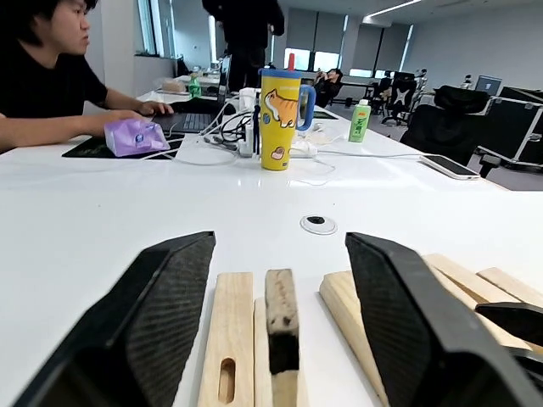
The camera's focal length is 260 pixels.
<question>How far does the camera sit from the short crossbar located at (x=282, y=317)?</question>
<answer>72 mm</answer>
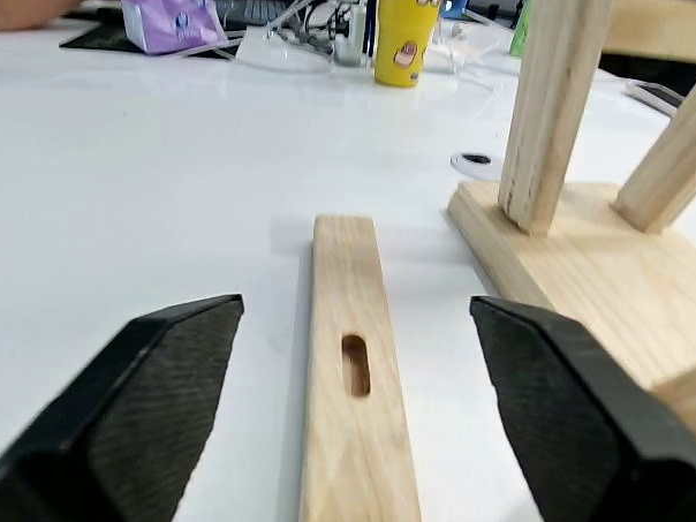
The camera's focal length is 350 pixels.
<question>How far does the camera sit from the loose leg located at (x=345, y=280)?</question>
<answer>169 mm</answer>
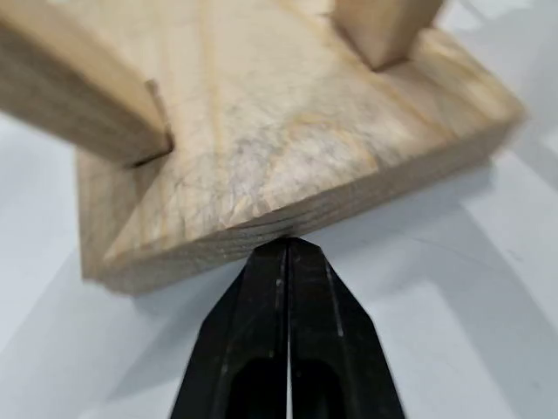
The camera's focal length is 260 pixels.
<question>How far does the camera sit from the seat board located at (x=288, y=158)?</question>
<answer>74 mm</answer>
